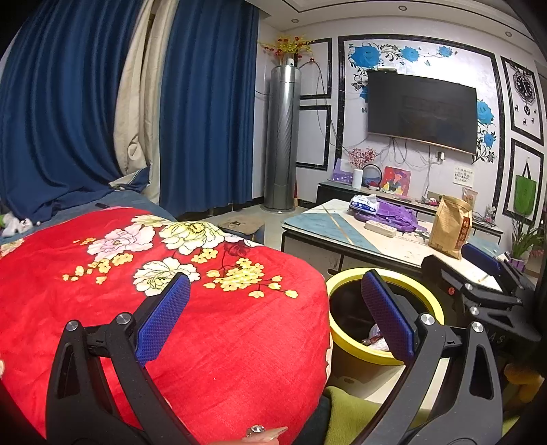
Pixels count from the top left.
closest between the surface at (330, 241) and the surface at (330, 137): The surface at (330, 241).
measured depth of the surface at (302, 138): 2.54 m.
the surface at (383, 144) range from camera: 1.94 m.
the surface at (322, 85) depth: 2.18 m.
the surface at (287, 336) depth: 0.21 m.
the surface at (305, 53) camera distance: 2.16 m.
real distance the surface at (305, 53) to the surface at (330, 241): 2.63 m.
